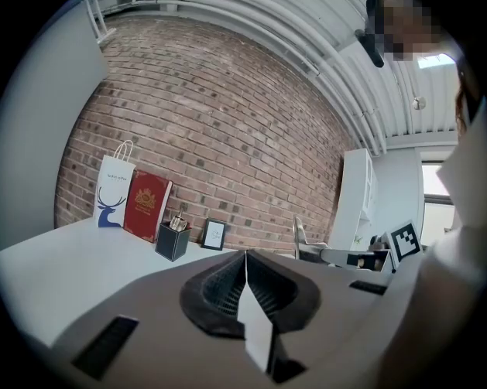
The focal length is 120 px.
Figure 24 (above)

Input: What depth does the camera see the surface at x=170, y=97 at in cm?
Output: Estimated at 45.3 cm.
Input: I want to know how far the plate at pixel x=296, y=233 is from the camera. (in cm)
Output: Estimated at 24.4 cm.
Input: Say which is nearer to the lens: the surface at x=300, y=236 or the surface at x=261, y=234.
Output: It's the surface at x=300, y=236.
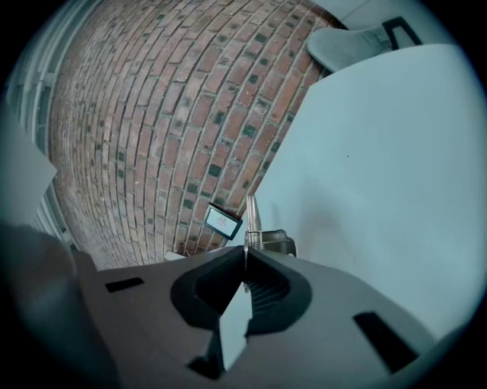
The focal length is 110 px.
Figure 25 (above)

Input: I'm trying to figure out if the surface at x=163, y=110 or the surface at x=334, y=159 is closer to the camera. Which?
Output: The surface at x=334, y=159, it seems.
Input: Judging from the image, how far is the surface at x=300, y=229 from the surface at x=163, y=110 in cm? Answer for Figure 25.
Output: Best guess: 50.8 cm.
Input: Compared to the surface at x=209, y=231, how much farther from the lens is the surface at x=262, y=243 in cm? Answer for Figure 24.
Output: Around 16.6 cm, I think.
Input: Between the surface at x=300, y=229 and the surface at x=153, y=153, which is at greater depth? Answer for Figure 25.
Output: the surface at x=153, y=153
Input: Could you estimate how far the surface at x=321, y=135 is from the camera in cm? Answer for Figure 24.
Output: Looks like 92.6 cm.
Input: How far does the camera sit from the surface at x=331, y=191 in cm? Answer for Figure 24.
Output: 102.1 cm from the camera.
